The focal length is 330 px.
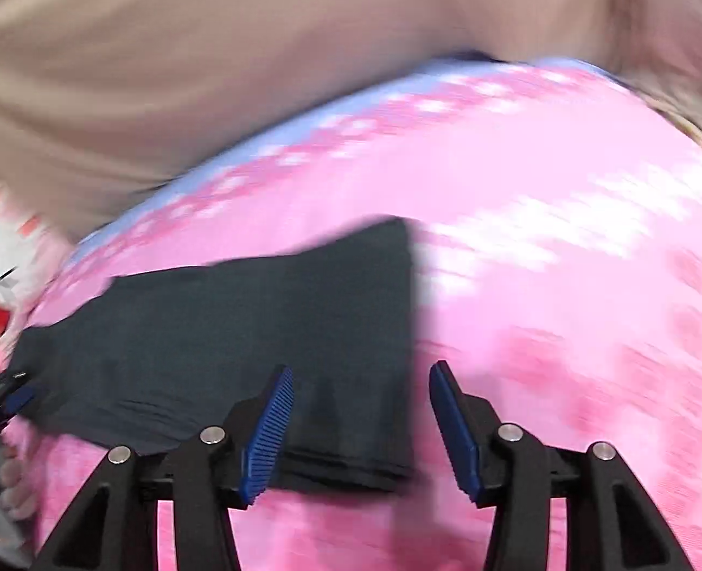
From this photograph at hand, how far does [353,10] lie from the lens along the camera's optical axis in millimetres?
337

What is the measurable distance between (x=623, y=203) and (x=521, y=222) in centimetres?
9.1

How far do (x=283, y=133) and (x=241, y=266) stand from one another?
30.6cm

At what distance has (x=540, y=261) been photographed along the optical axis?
18.0 centimetres

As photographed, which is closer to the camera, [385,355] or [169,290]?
[385,355]

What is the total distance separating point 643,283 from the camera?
142 mm

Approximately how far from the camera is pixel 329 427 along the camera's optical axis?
0.154 m

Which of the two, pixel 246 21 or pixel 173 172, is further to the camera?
pixel 173 172

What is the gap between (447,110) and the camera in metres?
0.349

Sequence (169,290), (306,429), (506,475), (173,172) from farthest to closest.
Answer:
(173,172)
(169,290)
(306,429)
(506,475)

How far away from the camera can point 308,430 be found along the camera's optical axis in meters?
0.155

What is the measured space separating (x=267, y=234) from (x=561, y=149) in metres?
0.285

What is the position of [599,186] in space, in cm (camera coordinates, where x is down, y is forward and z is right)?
(-7.7, 19.9, 19.4)

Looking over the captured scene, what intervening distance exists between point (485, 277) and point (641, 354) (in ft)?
0.344

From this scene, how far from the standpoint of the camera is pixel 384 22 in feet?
1.198

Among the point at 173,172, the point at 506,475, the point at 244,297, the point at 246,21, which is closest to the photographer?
the point at 506,475

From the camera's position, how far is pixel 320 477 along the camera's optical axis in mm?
139

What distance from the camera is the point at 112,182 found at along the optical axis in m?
0.528

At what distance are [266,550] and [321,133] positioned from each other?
1.485ft

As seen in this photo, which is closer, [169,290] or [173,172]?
[169,290]

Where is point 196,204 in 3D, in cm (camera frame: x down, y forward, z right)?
(-11.7, 43.6, -22.5)

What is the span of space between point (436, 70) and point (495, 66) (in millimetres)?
96

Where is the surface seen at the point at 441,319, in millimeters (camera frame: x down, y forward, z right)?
(19, 182, 51)
